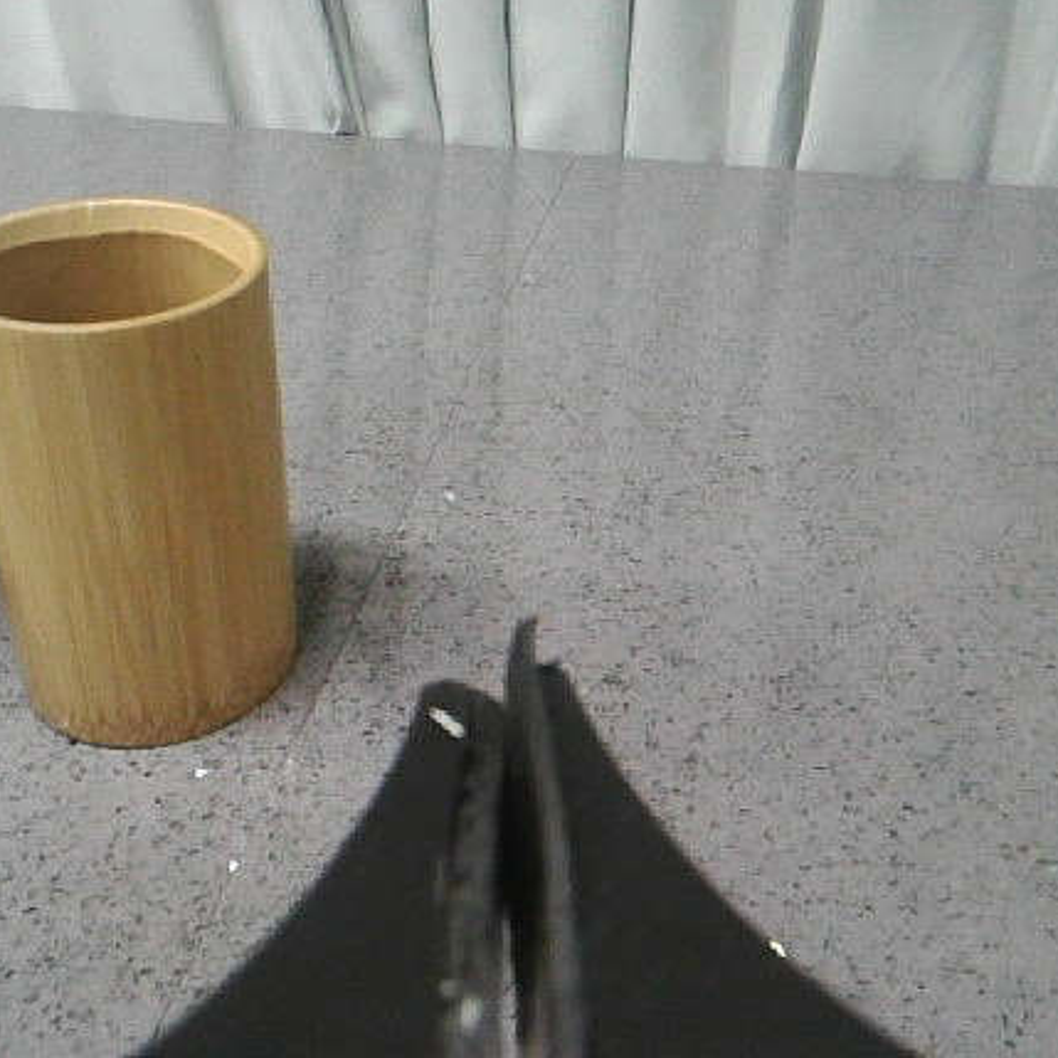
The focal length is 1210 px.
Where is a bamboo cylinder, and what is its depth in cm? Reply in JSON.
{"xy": [107, 331], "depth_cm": 27.4}
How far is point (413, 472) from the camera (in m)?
0.458
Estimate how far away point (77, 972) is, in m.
0.278
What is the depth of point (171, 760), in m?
0.332
